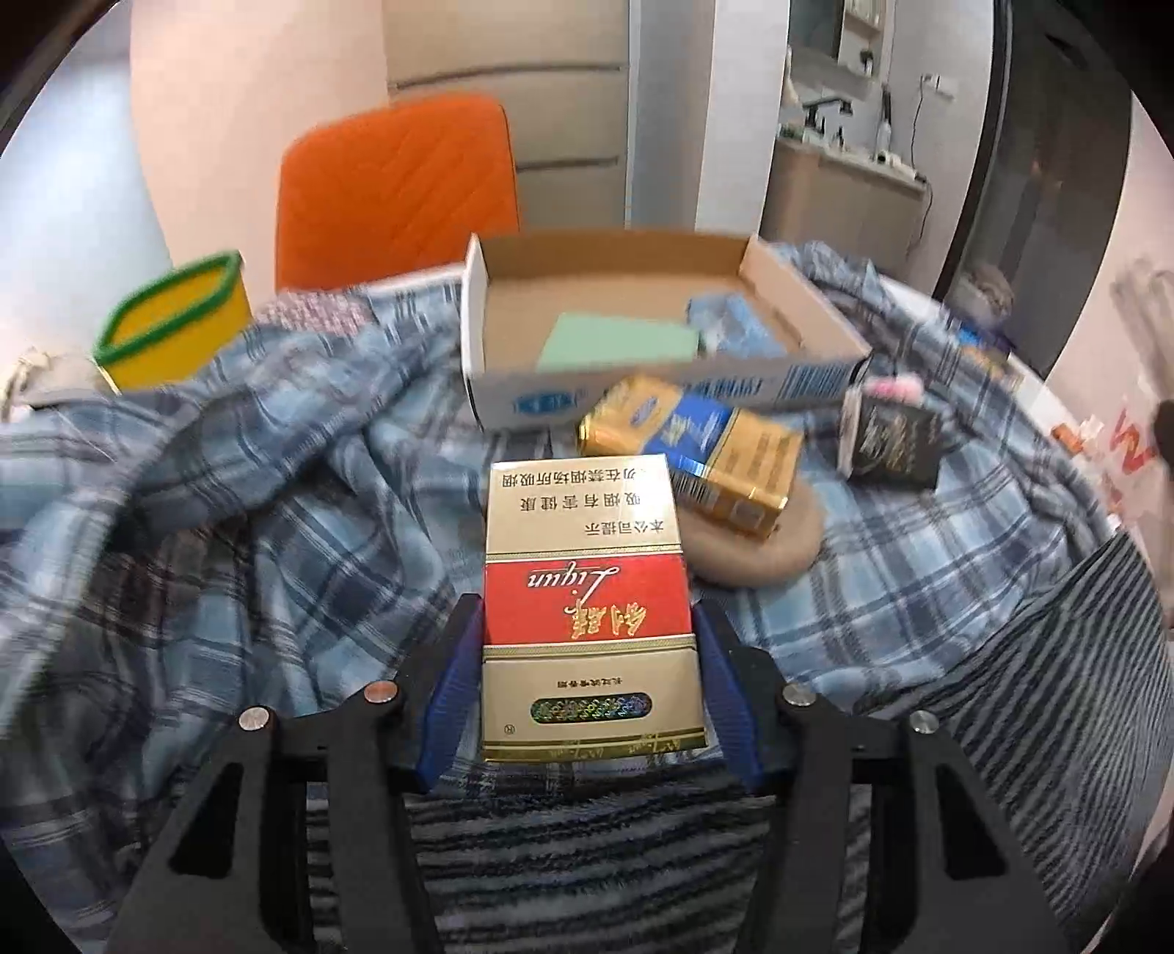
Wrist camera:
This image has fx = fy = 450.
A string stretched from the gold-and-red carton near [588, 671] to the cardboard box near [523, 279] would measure 31.7 centimeters.
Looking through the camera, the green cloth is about 27.5 centimeters away.
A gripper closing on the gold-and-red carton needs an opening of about 5.3 centimeters.
